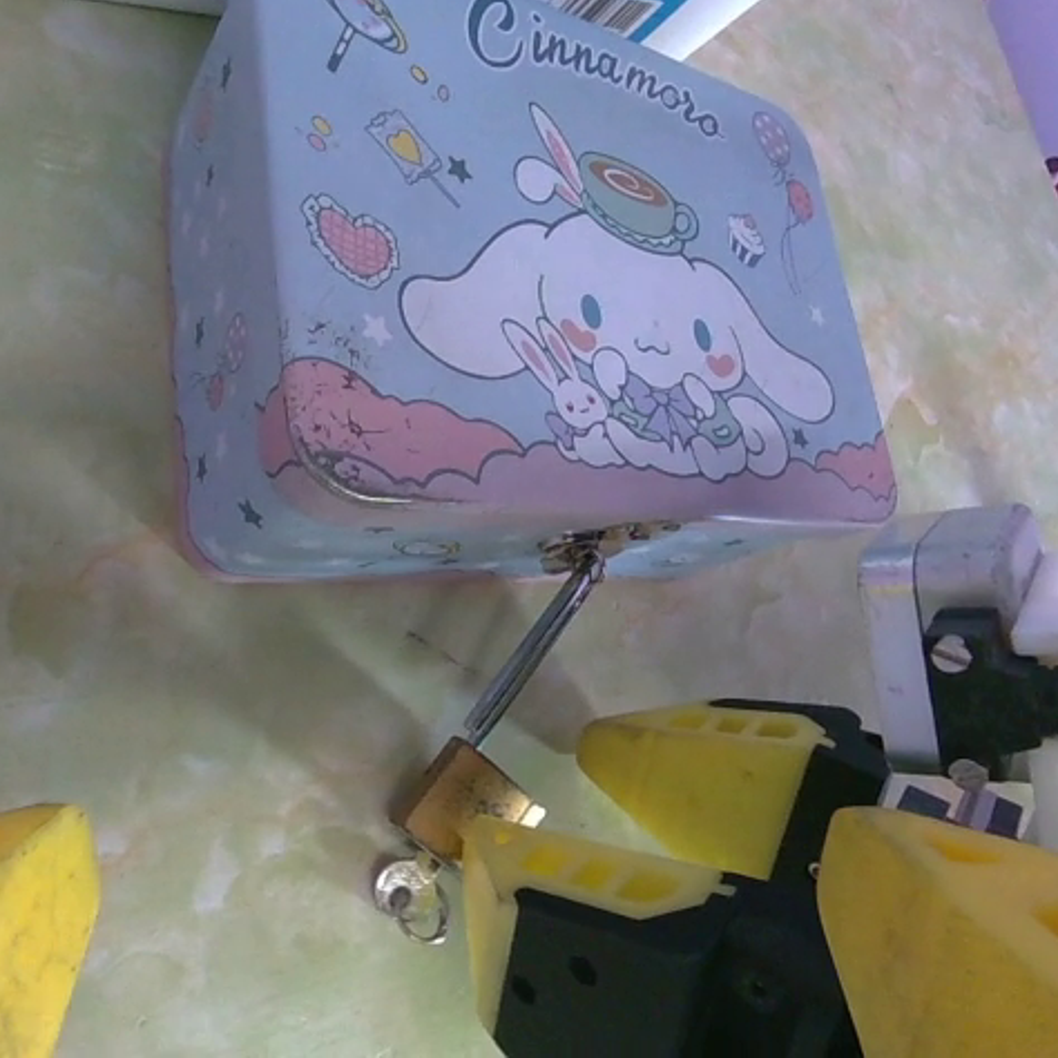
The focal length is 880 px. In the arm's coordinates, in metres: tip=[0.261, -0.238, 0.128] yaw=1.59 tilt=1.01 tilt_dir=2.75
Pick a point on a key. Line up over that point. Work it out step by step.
Key: at (411, 893)
Going straight down, the gripper lands at: (167, 827)
Offset right in the picture ~ 0.061 m
Offset up in the picture ~ -0.013 m
Picture right, in the arm's axes = (cos(yaw), sin(yaw)) = (cos(1.59), sin(1.59)) = (-0.019, 1.000)
Picture up, in the arm's axes = (-sin(yaw), cos(yaw)) = (-1.000, -0.019)
Move = offset right * picture right + offset up * picture up = 0.061 * (-0.019, 1.000) + (-0.013) * (-1.000, -0.019) = (0.012, 0.061) m
Goal = tip + move = (0.261, -0.238) + (0.012, 0.061) = (0.273, -0.177) m
Length of the move = sqrt(0.012**2 + 0.061**2) = 0.062 m
Lined up before the move (within 0.02 m)? 0.062 >= 0.02, so no
